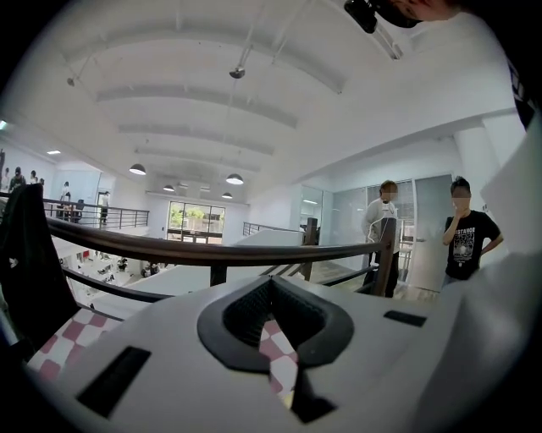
What is the distance between the camera and point (269, 99) (m)? 2.27 m
For this image, determine the depth of point (334, 256). (in m) 0.67 m
Estimate how far from the lens point (369, 118) is. (in m) 1.25 m
Work out which of point (360, 206) and point (248, 100) is closer to the camera. Point (248, 100)
Depth-wise, which is further back, point (230, 249) or point (287, 111)? Point (287, 111)
Please compute the straight-line distance between point (248, 100) and point (360, 206). (in m) 4.13 m
